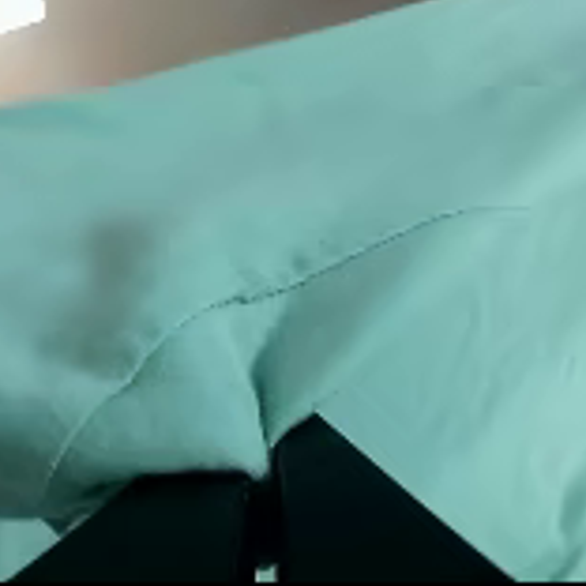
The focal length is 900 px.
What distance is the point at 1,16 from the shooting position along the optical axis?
25.3 cm

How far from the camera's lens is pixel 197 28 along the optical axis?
0.300 meters

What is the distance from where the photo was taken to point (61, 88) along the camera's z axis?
0.266 metres

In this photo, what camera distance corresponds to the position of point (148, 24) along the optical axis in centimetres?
28.7

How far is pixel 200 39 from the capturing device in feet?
0.988
